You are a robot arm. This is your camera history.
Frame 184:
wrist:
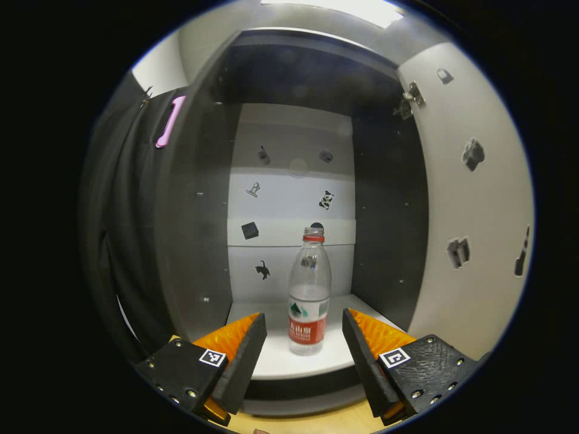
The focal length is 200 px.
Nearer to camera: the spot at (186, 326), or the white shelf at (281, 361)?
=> spot at (186, 326)
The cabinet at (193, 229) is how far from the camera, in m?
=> 0.237
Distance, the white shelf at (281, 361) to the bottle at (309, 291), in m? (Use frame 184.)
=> 0.156
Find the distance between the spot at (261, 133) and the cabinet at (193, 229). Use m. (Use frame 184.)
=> 0.381
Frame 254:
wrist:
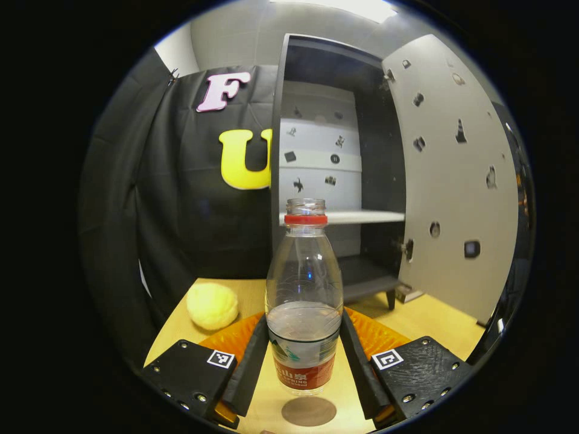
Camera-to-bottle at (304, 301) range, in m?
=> 0.106
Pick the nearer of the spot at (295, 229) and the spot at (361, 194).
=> spot at (295, 229)
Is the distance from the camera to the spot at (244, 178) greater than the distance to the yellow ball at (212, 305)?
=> Yes
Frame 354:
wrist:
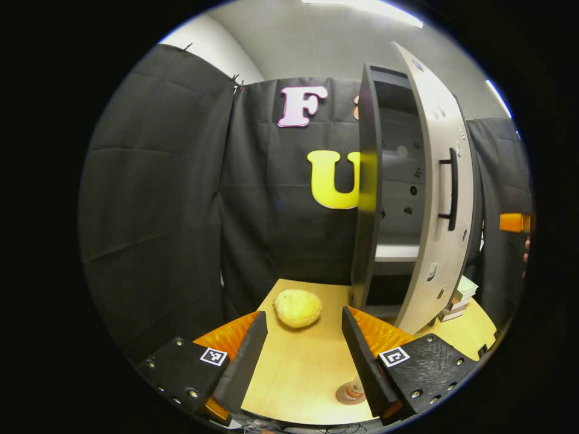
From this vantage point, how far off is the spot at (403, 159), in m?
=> 0.665
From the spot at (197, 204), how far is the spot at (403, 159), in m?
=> 1.022
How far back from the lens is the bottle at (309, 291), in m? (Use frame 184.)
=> 0.231
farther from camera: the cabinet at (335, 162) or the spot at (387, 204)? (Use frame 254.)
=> cabinet at (335, 162)
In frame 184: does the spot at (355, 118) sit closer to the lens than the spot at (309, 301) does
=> No
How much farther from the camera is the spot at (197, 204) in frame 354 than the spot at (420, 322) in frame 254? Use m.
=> 0.529
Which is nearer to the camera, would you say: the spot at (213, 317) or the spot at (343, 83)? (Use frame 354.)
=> spot at (343, 83)
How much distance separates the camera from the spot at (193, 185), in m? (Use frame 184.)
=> 0.232
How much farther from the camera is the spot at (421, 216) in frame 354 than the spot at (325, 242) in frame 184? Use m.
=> 0.170
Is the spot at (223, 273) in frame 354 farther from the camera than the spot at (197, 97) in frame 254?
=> Yes
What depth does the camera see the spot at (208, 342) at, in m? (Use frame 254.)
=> 0.091
